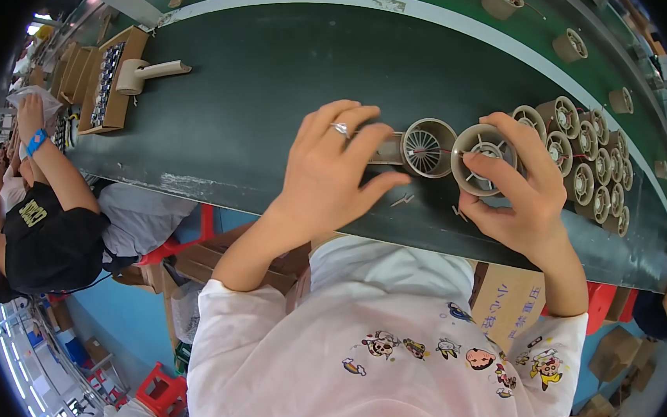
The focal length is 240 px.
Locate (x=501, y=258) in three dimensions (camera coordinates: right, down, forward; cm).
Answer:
(22.4, 6.4, 25.8)

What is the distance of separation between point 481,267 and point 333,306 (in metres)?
0.533

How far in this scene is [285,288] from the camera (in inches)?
22.27

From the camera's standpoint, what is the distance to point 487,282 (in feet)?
1.906

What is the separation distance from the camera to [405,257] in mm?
383

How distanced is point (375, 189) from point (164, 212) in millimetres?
709

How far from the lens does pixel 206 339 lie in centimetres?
21.1

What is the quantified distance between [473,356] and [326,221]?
209 mm

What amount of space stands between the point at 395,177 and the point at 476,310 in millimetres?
639

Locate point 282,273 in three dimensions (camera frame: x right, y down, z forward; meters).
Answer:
(-0.142, 0.179, 0.638)

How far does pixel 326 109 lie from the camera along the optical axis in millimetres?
190

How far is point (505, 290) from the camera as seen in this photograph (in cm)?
57.7

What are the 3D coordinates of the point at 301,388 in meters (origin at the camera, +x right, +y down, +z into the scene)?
(-0.028, 0.148, 0.157)

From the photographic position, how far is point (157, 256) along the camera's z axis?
2.345 feet

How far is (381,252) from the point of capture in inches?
16.14

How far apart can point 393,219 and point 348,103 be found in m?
0.141

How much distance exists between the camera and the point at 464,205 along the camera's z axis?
7.03 inches
